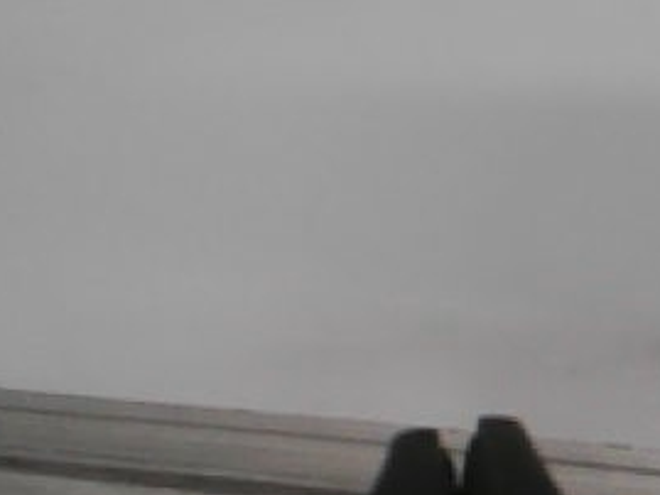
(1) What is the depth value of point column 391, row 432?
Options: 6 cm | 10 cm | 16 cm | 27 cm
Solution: 16 cm
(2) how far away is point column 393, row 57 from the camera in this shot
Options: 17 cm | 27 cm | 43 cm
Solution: 17 cm
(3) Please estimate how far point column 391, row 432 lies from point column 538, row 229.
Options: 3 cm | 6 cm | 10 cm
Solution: 3 cm
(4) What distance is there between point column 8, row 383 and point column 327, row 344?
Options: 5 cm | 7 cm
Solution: 5 cm
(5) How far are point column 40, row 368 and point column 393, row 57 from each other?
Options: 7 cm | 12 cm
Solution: 7 cm
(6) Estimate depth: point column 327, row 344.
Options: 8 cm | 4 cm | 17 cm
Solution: 17 cm
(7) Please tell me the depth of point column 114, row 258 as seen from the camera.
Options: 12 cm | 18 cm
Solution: 18 cm
